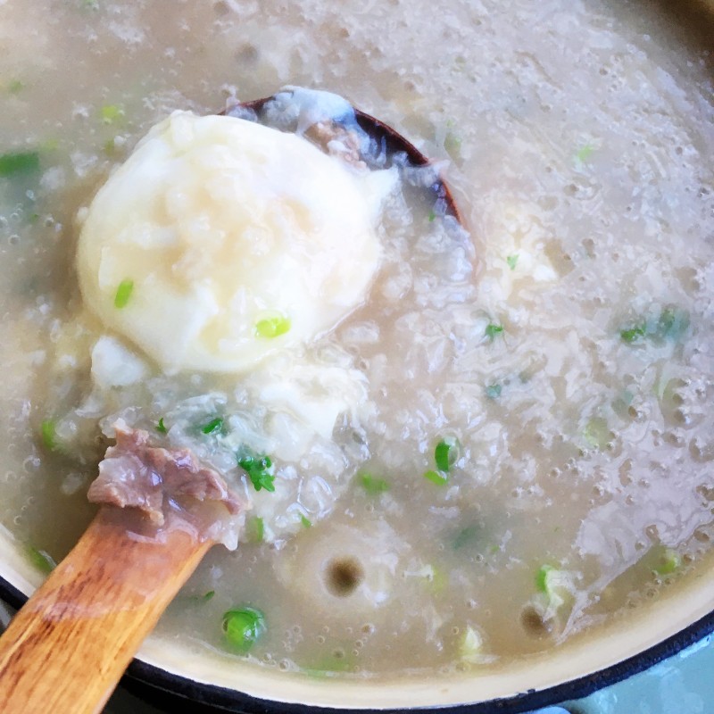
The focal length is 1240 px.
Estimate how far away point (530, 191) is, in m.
0.278
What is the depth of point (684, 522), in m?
0.250
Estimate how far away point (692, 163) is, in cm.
28.7
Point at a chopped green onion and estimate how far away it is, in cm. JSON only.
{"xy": [244, 627], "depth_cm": 23.3}
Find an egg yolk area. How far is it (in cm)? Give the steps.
Location: (224, 243)
Edges: (77, 261), (371, 227)
Size in the image = sqrt((371 - 77)^2 + (261 - 227)^2) = 296 px
Actual size ≈ 5.8 cm
Distance from the camera = focal length * actual size / size in the image = 1240 * 5.8 / 296 = 24.3 cm
